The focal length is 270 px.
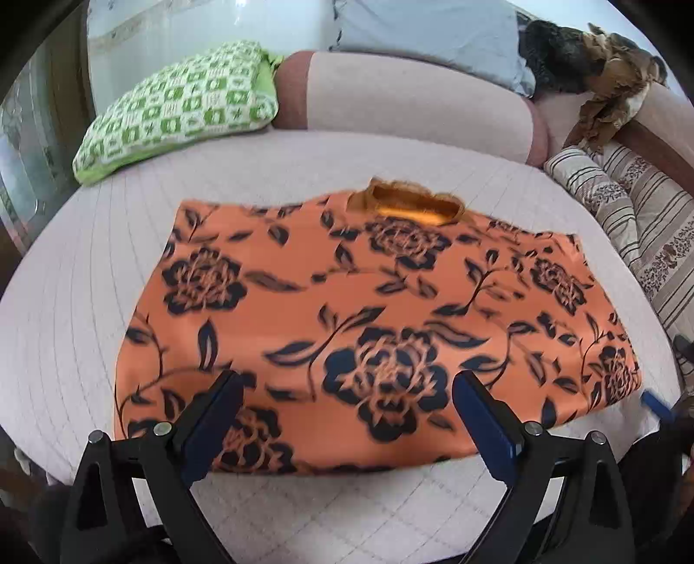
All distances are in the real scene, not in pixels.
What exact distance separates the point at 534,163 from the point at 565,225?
36.1cm

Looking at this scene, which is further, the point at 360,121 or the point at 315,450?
the point at 360,121

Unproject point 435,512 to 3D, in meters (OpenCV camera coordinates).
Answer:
(0.055, 0.132, 0.117)

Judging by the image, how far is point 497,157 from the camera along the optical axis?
54.7 cm

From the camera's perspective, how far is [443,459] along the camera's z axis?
125 millimetres

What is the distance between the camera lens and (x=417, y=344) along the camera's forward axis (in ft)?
0.541

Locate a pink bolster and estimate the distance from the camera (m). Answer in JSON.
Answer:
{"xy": [412, 103], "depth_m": 0.500}

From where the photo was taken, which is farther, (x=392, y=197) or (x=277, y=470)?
(x=392, y=197)

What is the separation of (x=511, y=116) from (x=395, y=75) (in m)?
0.333

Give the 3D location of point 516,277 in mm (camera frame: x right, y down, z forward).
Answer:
(164, -19, 219)

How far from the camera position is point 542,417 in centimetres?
12.8

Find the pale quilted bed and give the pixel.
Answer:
(87, 329)

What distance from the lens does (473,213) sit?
0.995 ft

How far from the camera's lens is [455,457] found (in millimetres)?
126

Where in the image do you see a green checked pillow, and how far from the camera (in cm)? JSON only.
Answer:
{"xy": [178, 108], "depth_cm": 35.7}

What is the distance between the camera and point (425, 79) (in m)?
0.474

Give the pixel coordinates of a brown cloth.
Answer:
[607,100]

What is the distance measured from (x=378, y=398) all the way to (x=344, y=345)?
0.128ft

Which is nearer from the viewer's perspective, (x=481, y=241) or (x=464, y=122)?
(x=481, y=241)

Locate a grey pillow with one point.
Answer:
(425, 39)

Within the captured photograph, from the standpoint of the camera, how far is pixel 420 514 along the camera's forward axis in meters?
0.117

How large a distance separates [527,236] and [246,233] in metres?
0.322
